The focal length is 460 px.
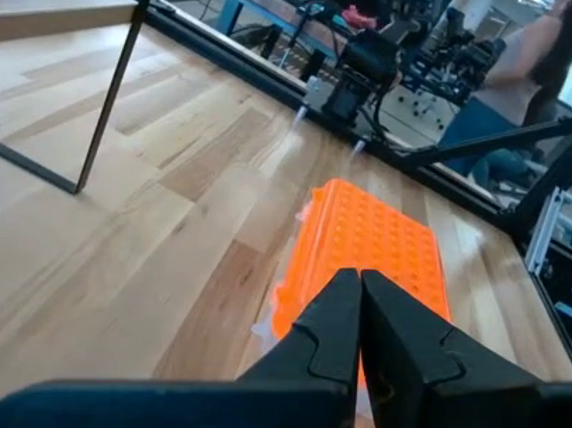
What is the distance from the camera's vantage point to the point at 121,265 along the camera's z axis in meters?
0.317

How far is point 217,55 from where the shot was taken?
74.7 cm

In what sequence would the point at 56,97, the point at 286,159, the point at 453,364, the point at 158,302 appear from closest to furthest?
the point at 453,364
the point at 158,302
the point at 56,97
the point at 286,159

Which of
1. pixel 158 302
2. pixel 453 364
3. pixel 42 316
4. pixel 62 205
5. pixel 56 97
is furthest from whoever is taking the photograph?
pixel 56 97

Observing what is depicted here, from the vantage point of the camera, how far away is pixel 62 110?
0.431 metres

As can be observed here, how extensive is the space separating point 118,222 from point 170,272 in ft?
0.190

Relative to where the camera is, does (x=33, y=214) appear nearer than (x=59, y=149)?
Yes

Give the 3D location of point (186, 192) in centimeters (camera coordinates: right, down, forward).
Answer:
(-8.8, -1.9, 41.8)

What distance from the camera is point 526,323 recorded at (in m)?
0.520

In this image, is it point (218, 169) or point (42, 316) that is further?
point (218, 169)

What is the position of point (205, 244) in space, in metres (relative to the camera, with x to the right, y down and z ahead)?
(-0.063, 0.025, 0.373)

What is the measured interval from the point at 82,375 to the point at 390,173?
0.569 m

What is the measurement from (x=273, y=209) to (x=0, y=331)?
26.6 cm

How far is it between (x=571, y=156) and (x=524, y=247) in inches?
6.50

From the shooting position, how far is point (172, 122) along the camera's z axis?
0.511m

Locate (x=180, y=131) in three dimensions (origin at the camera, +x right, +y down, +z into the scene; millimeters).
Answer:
(-113, -90, 505)

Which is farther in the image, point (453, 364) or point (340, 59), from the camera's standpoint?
point (340, 59)

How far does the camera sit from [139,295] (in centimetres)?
30.4

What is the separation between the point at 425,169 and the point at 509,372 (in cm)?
75.3

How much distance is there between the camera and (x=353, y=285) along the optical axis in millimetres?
94

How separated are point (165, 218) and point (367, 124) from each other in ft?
1.606

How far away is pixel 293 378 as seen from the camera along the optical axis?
5.9 cm

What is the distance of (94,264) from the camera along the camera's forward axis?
12.14 inches
